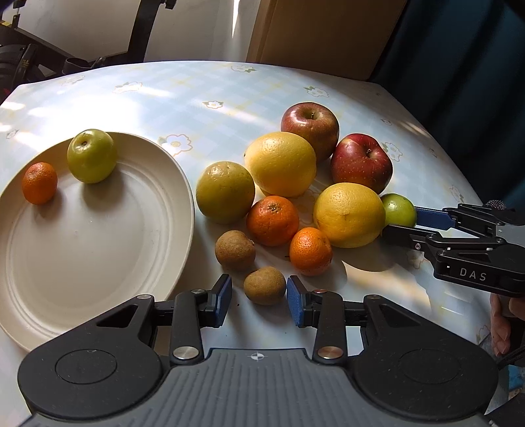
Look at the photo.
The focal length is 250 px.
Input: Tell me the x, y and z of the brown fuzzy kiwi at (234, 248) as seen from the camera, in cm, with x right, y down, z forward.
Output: -1.7, 1.7, 16.2
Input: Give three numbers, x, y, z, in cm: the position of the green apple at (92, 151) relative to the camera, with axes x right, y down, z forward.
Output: -13.3, -5.6, 15.6
